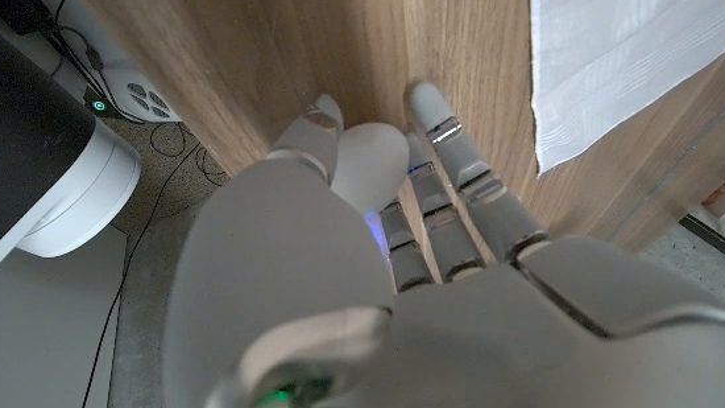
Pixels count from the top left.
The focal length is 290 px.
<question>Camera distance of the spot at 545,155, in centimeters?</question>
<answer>26.2 centimeters, roughly.</answer>
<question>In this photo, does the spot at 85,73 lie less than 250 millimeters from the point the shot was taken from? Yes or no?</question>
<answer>No</answer>
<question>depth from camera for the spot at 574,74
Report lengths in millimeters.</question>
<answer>The camera is 199 millimeters from the spot at 574,74.</answer>
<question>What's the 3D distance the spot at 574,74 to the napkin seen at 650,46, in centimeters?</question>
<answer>About 6.8 centimeters, straight-line.</answer>
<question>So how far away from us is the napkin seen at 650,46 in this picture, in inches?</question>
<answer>I'd estimate 8.4 inches.</answer>
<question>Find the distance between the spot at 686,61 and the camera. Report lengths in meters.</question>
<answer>That's 0.243 meters.</answer>
